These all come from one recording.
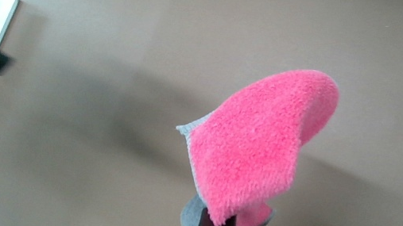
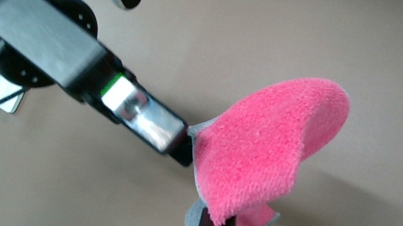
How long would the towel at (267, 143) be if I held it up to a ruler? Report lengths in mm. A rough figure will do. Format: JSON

{"value_mm": 89}

